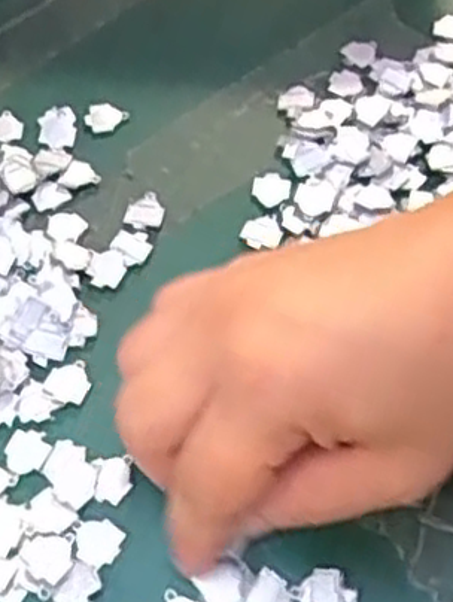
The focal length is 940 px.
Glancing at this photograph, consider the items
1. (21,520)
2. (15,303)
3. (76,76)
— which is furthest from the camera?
(76,76)

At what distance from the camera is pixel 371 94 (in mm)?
374

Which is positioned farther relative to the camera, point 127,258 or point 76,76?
point 76,76

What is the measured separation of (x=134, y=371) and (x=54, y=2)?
211 millimetres

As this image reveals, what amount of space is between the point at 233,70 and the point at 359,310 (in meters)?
0.184

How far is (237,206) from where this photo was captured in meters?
0.349

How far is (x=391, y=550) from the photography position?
0.286 m

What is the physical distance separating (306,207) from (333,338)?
0.123 metres

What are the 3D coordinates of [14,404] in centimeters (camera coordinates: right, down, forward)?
(-6.9, 3.3, 30.5)

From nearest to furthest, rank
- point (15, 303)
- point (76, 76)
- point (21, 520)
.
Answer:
point (21, 520) → point (15, 303) → point (76, 76)

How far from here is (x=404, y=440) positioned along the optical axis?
0.235 meters

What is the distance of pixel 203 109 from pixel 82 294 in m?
0.096

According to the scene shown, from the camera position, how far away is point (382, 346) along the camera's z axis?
23.1 centimetres

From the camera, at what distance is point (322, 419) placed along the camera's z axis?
0.754 feet

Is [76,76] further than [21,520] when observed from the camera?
Yes

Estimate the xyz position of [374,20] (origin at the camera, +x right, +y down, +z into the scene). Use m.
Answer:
(0.064, -0.122, 0.400)

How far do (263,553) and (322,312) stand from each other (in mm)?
87

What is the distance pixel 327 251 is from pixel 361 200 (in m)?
0.097

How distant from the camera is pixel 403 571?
11.15 inches

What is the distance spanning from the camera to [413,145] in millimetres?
361

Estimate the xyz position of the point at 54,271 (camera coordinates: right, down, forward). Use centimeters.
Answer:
(-6.0, -1.0, 32.6)

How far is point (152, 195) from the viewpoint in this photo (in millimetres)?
349
